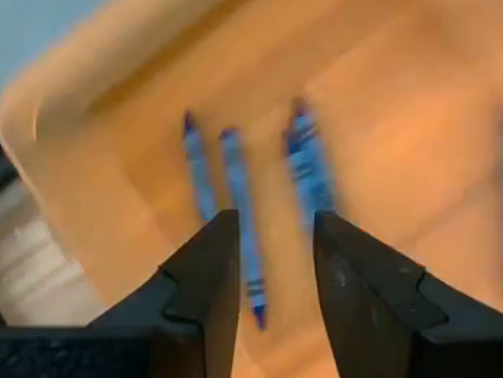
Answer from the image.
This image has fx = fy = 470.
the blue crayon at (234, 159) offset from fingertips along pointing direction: 11 centimeters
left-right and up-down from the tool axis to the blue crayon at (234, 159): left: 1 centimeter, then down: 2 centimeters
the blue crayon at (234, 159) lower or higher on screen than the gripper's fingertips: higher
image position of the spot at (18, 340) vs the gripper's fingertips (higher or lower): lower
